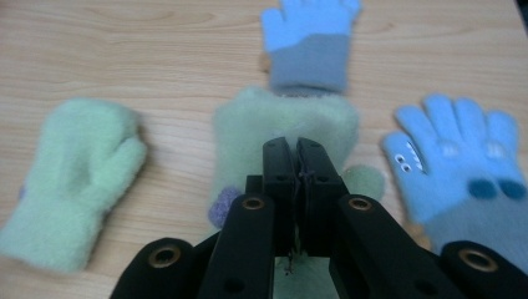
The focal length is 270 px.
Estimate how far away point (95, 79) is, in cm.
23.5
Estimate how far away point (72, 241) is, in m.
0.155
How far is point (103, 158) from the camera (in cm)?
17.4
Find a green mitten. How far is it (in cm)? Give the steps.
Location: (92, 150)
Opposite edges: (43, 267), (110, 102)
Size in the image = √((110 − 43)² + (267 − 102)²) = 178 px
True size ≈ 10.7 cm
Depth = focal length × true size ÷ size in the image = 270 × 10.7 ÷ 178 = 16.2 cm
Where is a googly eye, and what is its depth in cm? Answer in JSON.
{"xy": [400, 158], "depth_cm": 17.6}
